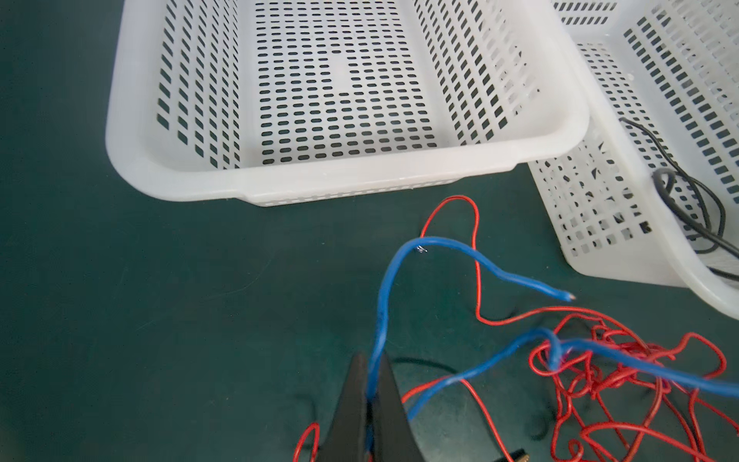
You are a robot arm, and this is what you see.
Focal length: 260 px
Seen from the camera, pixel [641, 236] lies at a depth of 156 millimetres.
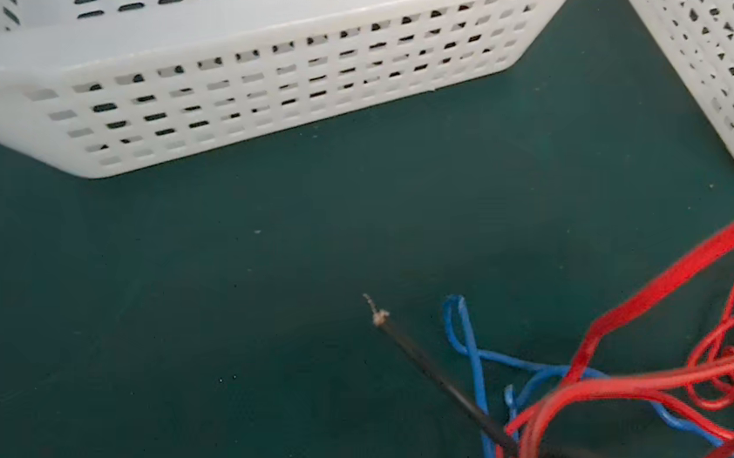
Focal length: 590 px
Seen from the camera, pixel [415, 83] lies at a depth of 252 millimetres.
